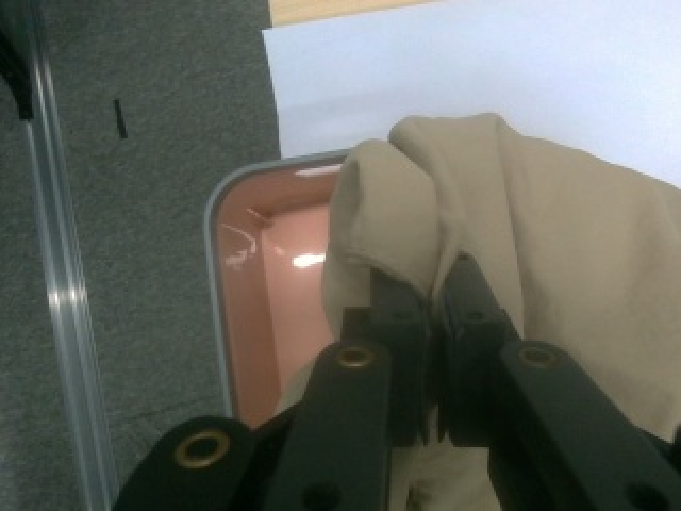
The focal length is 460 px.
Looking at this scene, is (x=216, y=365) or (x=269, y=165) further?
(x=216, y=365)

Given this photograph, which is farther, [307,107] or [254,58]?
[254,58]

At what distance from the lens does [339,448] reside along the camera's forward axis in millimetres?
54

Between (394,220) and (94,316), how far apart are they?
1.168 metres

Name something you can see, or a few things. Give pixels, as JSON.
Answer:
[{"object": "crumpled beige fabric garment", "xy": [603, 277]}]

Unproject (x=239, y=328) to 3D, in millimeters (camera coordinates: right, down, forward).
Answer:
(-66, 48, 311)

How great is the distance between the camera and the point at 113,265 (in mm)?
1113

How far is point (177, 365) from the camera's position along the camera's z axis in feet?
3.559

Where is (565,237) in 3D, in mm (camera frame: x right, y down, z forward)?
(79, -6, 158)

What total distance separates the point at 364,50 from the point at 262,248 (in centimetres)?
18.2

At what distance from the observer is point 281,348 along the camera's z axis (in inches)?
14.47

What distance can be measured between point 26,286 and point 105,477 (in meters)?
0.479

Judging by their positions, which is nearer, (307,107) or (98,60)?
(307,107)

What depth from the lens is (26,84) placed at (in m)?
1.126

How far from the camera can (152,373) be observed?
1.088m

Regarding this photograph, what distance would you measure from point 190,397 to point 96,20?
92.4cm

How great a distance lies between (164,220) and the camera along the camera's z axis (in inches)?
43.67

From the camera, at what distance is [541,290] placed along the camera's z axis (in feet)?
0.496
